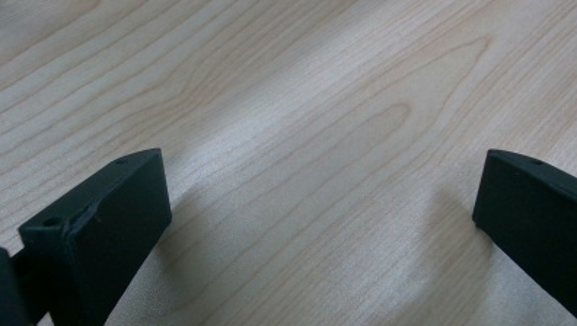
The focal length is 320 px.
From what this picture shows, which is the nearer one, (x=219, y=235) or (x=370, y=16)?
(x=219, y=235)

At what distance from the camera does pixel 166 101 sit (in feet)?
0.406

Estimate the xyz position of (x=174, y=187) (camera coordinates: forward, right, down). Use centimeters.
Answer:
(11.2, -4.0, 0.8)

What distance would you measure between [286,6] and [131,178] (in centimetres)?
10.6

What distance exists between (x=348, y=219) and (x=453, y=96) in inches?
2.60

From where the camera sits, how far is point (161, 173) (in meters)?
0.083

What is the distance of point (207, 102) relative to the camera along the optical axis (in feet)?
0.405

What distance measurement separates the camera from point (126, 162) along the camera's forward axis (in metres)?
0.077

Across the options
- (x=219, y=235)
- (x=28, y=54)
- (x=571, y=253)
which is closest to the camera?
(x=571, y=253)

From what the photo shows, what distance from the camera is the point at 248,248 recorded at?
0.344ft

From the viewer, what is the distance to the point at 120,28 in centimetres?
13.6

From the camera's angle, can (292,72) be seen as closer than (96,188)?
No

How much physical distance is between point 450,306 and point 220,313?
7.2cm

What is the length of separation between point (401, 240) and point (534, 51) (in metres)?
0.102

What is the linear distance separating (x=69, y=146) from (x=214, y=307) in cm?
7.9

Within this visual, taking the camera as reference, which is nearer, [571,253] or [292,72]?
[571,253]

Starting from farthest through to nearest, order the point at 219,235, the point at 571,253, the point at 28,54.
the point at 28,54, the point at 219,235, the point at 571,253

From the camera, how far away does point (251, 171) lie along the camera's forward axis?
114 mm

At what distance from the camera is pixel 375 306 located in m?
0.098

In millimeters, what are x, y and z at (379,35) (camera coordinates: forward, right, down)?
(134, 39, -55)

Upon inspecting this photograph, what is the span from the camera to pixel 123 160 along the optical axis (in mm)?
78

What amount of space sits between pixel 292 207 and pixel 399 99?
0.198ft

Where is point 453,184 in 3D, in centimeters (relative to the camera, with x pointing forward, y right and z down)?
(11.1, 5.9, 0.8)
